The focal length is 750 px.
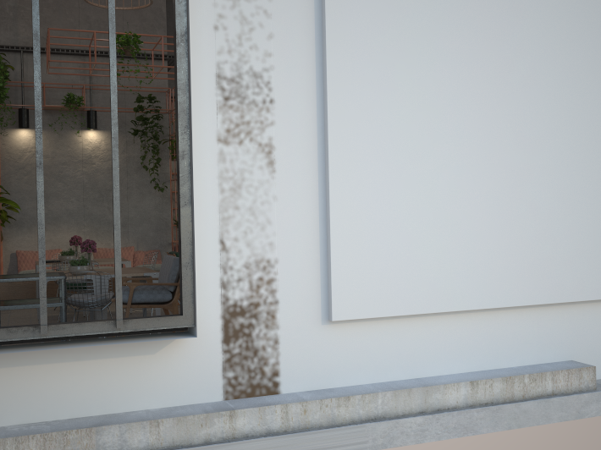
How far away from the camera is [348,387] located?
567 cm

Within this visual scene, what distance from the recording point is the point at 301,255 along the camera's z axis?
5593mm

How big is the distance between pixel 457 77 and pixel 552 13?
1109 mm

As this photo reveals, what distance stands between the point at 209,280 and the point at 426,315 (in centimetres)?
178

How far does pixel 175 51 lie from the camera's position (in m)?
4.95

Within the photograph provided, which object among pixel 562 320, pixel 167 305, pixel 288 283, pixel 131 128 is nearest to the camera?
pixel 288 283

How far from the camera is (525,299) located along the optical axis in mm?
6182

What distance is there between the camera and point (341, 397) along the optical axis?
539cm

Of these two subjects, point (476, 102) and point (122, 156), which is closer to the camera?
point (476, 102)

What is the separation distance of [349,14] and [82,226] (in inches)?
402

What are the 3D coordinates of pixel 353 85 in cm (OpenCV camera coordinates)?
(40, -105, 564)

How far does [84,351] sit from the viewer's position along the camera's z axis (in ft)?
16.7

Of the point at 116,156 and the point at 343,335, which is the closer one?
the point at 116,156

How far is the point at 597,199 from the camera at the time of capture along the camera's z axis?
21.1ft

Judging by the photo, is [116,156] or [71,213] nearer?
[116,156]

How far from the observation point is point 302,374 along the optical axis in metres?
5.60

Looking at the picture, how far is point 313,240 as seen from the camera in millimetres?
5623

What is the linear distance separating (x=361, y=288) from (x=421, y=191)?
897 mm

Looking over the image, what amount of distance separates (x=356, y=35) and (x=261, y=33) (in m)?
0.73

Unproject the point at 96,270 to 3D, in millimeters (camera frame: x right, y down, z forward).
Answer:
(-2676, 593, 9966)

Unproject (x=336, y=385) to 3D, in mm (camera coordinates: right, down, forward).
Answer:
(274, 1216, 5693)

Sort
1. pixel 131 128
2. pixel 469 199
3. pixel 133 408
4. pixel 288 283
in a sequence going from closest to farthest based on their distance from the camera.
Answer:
pixel 133 408
pixel 288 283
pixel 469 199
pixel 131 128

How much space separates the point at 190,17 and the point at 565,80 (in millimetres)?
3203
